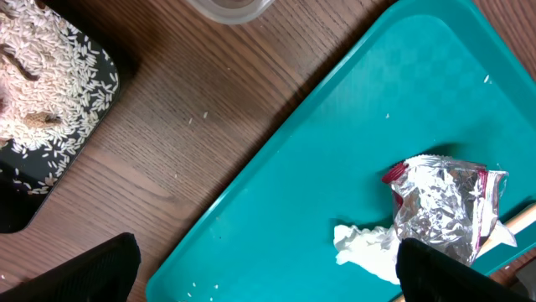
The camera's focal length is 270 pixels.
Would tapping the foil wrapper from the left move it closer to the middle of the image? No.
Should a hand pushing the foil wrapper toward the gripper rest on its left side, camera's view? No.
